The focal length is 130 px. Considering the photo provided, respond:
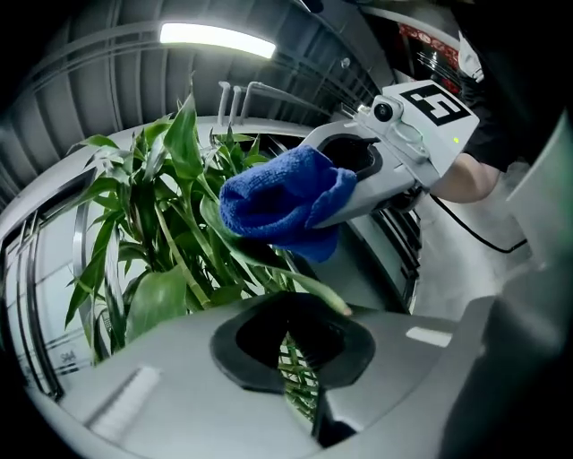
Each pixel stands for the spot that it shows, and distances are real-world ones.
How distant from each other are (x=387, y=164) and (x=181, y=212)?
311 mm

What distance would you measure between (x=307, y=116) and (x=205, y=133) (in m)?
2.053

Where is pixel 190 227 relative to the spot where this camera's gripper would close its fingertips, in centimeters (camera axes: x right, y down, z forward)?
(-17.8, -5.2, 10.1)

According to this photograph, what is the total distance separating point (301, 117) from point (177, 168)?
9.624 ft

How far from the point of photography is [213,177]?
276 mm

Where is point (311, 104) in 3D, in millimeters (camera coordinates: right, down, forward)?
(405, -1977, 1729)

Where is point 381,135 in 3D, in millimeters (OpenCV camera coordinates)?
(104, -99, 113)

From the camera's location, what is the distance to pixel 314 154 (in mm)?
94

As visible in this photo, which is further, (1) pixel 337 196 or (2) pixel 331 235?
(2) pixel 331 235

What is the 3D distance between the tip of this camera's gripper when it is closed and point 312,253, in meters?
0.044

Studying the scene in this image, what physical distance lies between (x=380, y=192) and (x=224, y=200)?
13.3 centimetres

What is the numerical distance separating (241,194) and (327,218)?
0.231 feet

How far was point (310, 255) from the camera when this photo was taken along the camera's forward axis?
0.141m

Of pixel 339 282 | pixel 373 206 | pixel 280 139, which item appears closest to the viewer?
pixel 373 206

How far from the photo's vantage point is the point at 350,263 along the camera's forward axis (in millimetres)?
1064

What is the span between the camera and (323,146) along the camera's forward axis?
126mm

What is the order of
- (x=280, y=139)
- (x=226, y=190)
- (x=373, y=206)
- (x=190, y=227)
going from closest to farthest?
(x=226, y=190) → (x=373, y=206) → (x=190, y=227) → (x=280, y=139)

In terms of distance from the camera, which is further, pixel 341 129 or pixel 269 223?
pixel 341 129

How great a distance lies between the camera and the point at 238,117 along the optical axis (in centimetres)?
144.3

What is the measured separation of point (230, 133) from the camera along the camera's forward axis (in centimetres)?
39.3

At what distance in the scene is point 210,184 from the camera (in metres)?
0.271

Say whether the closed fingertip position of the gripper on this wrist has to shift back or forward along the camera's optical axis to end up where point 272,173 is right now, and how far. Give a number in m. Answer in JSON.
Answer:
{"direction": "back", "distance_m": 0.026}

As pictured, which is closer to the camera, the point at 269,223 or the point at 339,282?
the point at 269,223

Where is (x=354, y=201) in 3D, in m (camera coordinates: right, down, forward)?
(0.060, -0.022, 0.109)

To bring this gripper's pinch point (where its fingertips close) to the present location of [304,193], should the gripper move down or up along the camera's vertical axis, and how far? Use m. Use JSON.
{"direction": "up", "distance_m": 0.078}

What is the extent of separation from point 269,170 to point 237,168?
0.311 m

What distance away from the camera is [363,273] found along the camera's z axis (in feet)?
3.426
